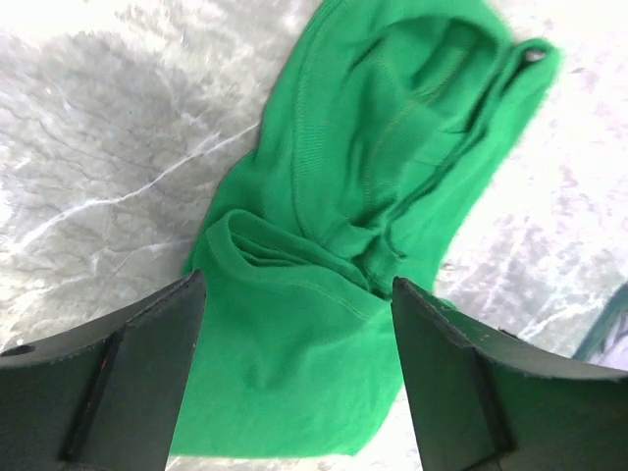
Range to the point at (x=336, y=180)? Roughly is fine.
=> 227 mm.
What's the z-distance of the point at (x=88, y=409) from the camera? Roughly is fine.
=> 73 mm.
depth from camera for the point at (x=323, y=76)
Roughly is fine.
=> 199 mm.
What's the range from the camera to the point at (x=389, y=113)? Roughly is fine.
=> 215 mm.
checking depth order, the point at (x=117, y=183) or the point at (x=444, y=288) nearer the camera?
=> The point at (x=117, y=183).
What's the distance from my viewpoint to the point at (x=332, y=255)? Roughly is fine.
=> 227 mm.
